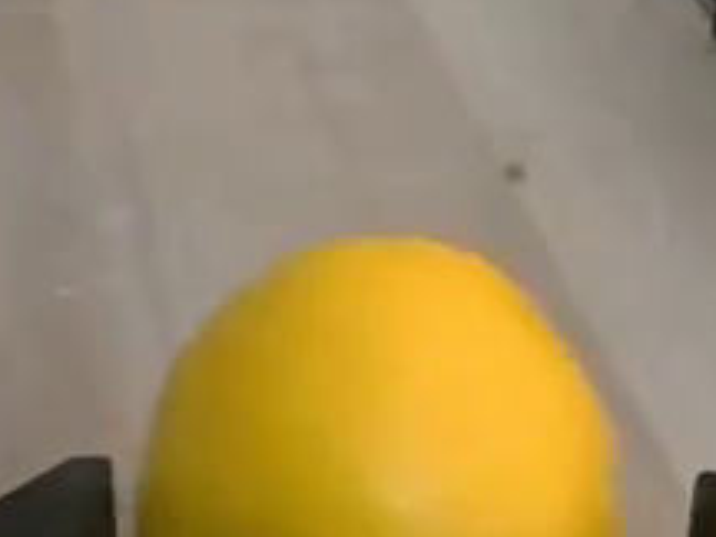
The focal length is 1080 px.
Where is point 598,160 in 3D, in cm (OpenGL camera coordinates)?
(4.4, 1.9, -19.9)

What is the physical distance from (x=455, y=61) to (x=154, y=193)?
0.069 metres

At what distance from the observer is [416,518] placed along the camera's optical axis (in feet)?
0.289

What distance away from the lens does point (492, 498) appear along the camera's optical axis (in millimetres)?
90

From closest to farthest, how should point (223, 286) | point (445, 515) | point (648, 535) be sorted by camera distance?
point (445, 515) → point (648, 535) → point (223, 286)

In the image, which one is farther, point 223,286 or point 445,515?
point 223,286

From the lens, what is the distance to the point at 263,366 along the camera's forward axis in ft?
0.325

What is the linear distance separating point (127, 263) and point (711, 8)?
139mm

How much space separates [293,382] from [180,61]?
126 mm

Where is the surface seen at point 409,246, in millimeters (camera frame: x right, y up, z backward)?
(5, 2, -112)

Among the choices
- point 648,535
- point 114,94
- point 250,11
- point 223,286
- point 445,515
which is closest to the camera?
point 445,515

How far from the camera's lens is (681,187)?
0.643 ft

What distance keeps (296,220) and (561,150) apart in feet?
0.173

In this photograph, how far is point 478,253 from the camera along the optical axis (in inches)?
7.13

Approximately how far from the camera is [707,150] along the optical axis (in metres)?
0.204

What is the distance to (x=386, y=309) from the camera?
0.332 ft

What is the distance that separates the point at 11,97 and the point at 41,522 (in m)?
0.130

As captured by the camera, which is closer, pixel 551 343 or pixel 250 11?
pixel 551 343

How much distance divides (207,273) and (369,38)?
70 millimetres

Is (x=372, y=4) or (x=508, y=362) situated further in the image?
(x=372, y=4)

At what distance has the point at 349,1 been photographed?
22.6 cm

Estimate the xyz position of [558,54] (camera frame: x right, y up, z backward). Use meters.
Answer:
(0.040, 0.043, -0.220)

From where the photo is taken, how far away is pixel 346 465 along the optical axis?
90 mm
